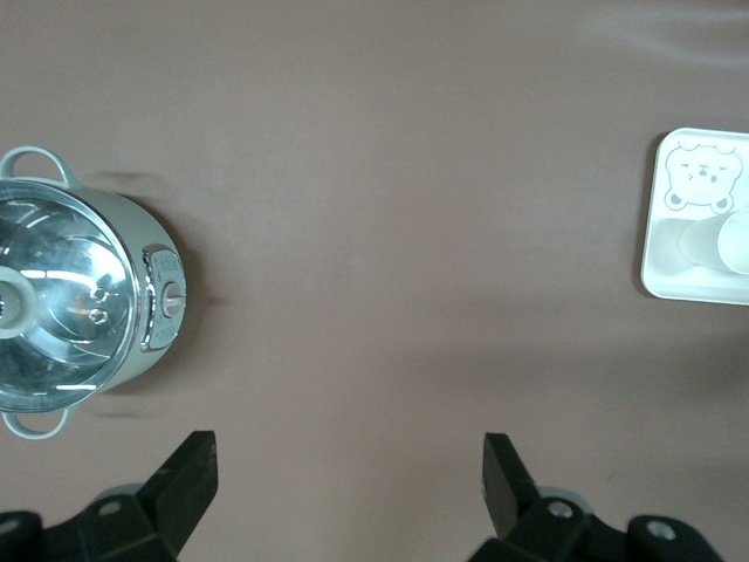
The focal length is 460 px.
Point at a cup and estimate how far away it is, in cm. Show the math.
Pixel: (714, 242)
Edges: (714, 217), (714, 268)
Size in pixels = 268 - 217 = 51 px
True size ~ 6.2 cm
Distance = focal length * true size / size in pixels = 460 * 6.2 / 51 = 55.9 cm
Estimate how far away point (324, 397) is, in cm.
61.4
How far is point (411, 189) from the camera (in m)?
0.592
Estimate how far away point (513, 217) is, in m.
0.598
